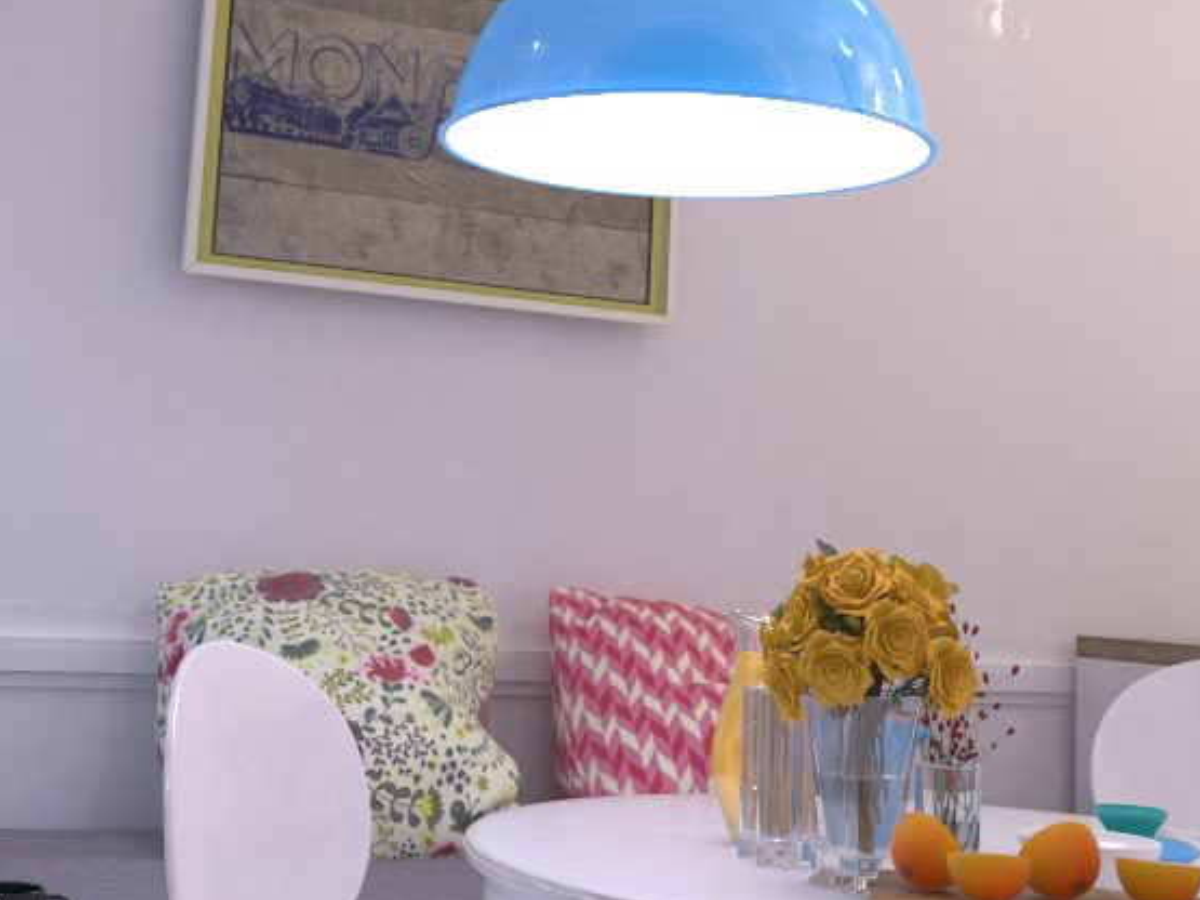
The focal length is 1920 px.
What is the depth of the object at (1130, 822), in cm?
236.0
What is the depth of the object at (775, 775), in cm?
211.5
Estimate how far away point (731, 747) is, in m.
2.180
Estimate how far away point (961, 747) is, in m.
2.159
